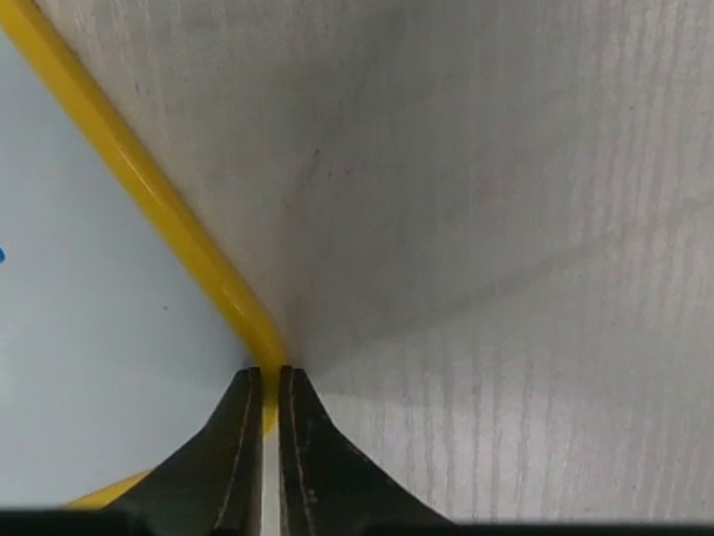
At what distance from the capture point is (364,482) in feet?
0.289

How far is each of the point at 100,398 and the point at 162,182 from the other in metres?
0.056

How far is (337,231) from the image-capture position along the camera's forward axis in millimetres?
135

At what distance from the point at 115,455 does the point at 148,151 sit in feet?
0.253

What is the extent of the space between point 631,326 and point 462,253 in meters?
0.033

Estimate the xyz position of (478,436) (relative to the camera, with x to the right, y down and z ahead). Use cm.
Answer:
(2.5, 3.6, 15.1)

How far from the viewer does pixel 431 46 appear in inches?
4.66

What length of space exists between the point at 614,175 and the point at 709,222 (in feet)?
0.058

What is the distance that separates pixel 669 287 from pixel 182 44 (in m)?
0.095

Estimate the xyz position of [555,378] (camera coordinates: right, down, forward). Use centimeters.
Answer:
(3.8, 2.2, 14.2)

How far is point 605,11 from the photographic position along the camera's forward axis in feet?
0.370

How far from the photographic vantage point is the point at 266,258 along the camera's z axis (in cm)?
14.0

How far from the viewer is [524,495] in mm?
156

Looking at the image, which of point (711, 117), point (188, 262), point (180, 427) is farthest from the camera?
point (180, 427)

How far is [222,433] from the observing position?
0.341ft

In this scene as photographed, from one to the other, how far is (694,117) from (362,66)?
0.053 metres

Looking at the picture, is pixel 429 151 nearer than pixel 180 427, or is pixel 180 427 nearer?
pixel 429 151

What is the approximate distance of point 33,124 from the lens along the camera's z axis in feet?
0.427

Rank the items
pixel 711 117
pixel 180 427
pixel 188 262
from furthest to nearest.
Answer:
pixel 180 427
pixel 188 262
pixel 711 117

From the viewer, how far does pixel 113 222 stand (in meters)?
0.137

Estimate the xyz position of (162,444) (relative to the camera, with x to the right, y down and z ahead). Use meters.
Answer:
(-0.046, 0.042, 0.162)

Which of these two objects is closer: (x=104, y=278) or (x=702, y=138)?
(x=702, y=138)

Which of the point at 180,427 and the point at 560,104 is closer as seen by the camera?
the point at 560,104
